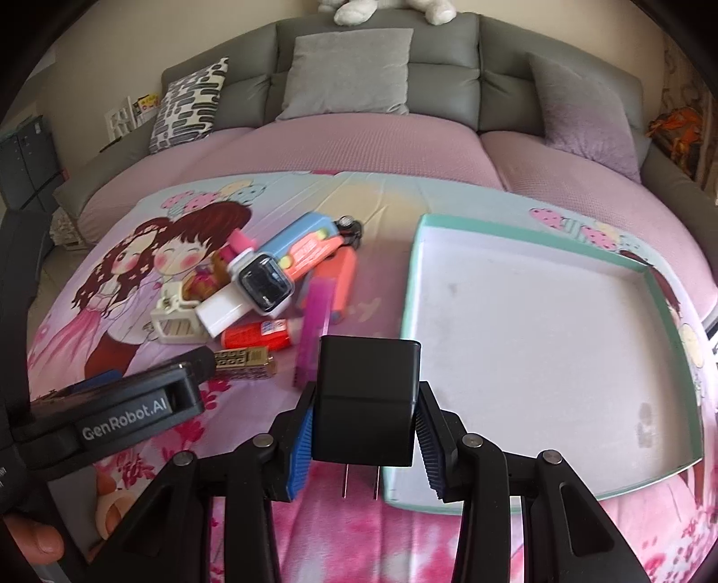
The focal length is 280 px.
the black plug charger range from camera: 10.3 cm
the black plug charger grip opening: 3.8 cm
